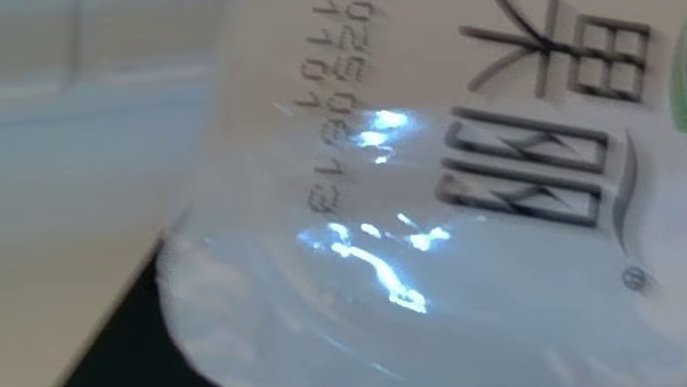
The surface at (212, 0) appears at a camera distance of 0.130 m.
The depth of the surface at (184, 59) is 0.128 m.
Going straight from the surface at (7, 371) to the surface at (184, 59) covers 0.053 m.
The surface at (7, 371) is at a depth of 0.116 m.
